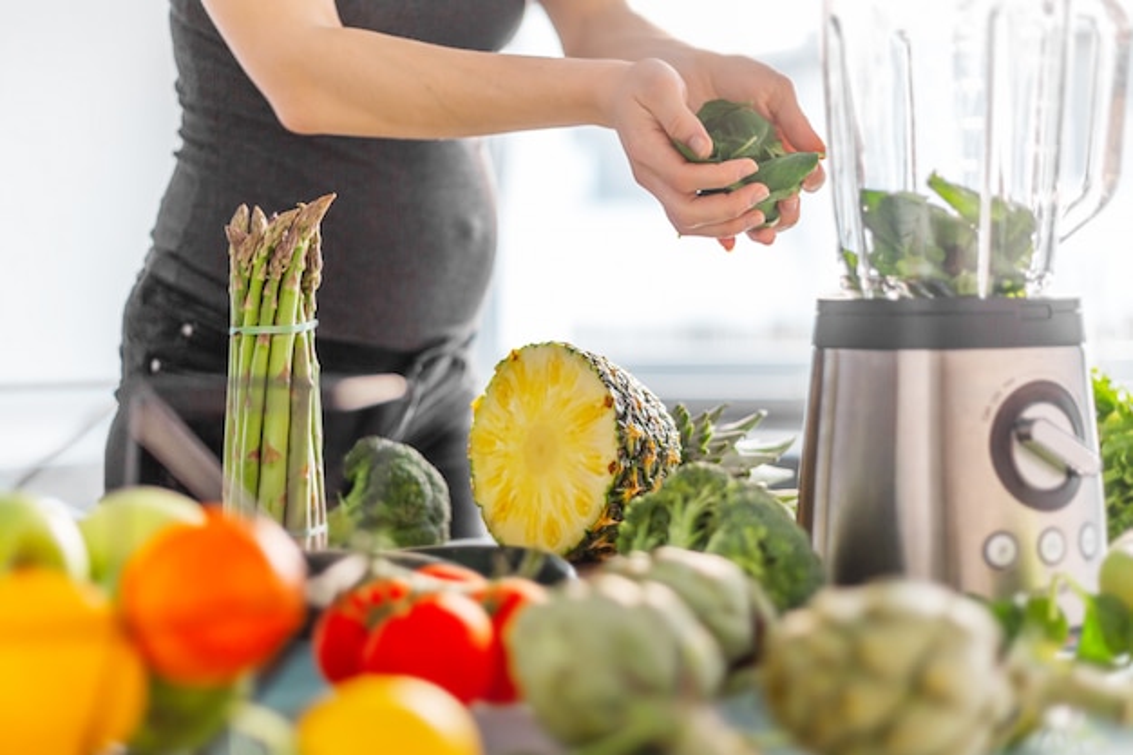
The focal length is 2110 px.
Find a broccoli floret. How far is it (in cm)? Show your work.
Location: (726, 529)
Edges: (643, 495), (824, 571)
Span in pixels = √((824 - 643)² + (571 - 495)²) = 196 px
Real span ≈ 10.7 cm
Depth = focal length × real span / span in pixels = 2110 × 10.7 / 196 = 115.2 cm
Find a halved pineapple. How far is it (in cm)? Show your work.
Location: (565, 449)
Edges: (531, 545), (598, 355)
Span in pixels = √((598 - 531)² + (545 - 355)²) = 201 px
Real span ≈ 13.7 cm
Depth = focal length × real span / span in pixels = 2110 × 13.7 / 201 = 143.8 cm
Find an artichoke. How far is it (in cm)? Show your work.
Location: (612, 661)
Edges: (509, 654), (723, 668)
Span in pixels = √((723 - 509)² + (668 - 654)²) = 214 px
Real span ≈ 9.0 cm
Depth = focal length × real span / span in pixels = 2110 × 9.0 / 214 = 88.7 cm
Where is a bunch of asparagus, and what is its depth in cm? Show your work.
Location: (276, 368)
Edges: (272, 216), (304, 545)
Span in pixels = √((304 - 272)² + (545 - 216)²) = 331 px
Real span ≈ 21.2 cm
Depth = focal length × real span / span in pixels = 2110 × 21.2 / 331 = 135.1 cm
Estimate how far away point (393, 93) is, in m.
1.50
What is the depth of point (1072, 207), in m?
1.36
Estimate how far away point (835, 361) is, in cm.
124.5
